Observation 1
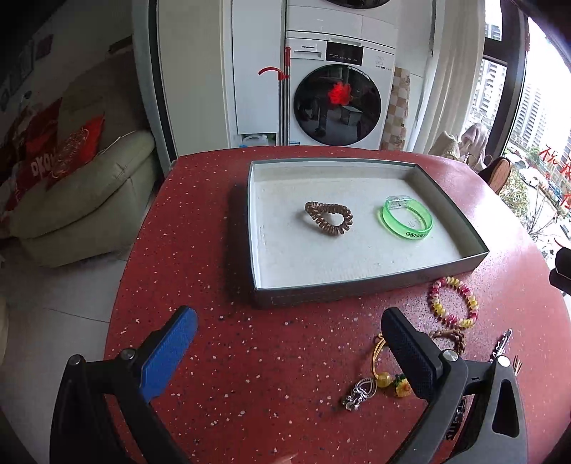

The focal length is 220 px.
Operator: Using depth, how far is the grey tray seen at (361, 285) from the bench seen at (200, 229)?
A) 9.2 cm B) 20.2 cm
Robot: B
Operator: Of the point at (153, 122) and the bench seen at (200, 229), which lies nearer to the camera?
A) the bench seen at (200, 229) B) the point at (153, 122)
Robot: A
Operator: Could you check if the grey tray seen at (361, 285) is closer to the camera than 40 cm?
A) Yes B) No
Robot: A
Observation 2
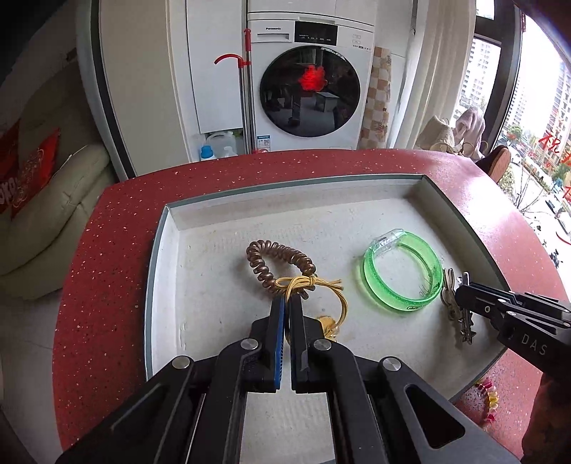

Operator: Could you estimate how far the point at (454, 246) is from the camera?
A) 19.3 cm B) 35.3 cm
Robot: A
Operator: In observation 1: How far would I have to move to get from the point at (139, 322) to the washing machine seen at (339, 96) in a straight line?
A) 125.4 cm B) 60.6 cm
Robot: A
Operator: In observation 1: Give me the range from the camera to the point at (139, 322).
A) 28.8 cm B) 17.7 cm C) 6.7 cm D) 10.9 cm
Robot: B
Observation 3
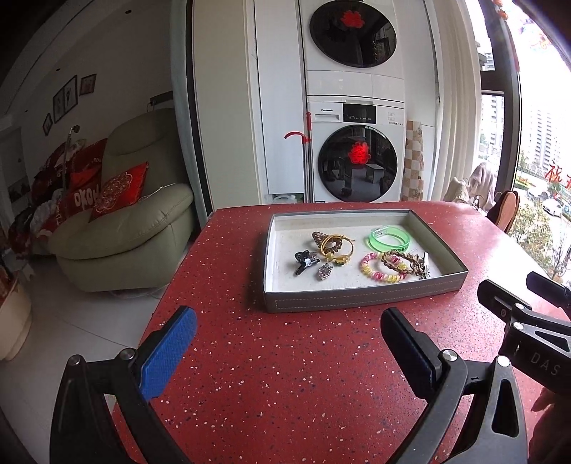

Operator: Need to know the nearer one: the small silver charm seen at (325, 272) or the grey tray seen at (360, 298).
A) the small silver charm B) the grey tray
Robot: B
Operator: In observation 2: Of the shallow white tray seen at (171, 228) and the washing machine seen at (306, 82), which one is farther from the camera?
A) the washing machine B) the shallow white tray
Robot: A
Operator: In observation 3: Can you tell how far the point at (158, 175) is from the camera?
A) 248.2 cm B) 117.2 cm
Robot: B
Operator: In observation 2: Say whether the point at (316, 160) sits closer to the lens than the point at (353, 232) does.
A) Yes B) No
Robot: B
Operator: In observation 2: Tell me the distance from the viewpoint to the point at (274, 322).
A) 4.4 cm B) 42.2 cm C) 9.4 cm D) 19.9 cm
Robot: C
